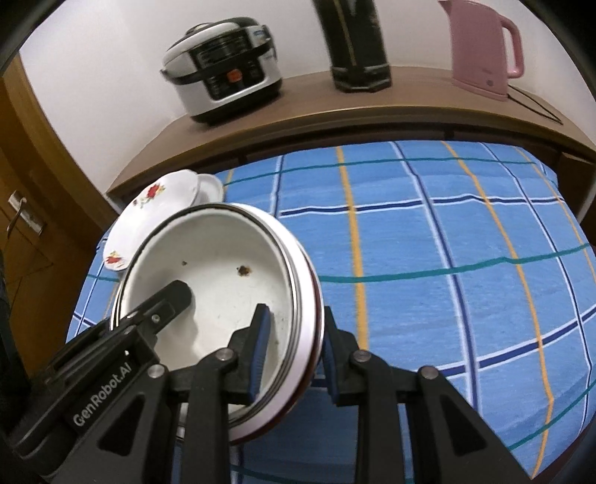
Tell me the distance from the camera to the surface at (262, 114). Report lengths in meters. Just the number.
0.327
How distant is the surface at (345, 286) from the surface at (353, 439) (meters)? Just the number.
0.113
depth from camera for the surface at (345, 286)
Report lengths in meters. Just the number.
0.170
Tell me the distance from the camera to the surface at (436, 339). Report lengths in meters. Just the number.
0.126
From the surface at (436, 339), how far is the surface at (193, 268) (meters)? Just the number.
0.169
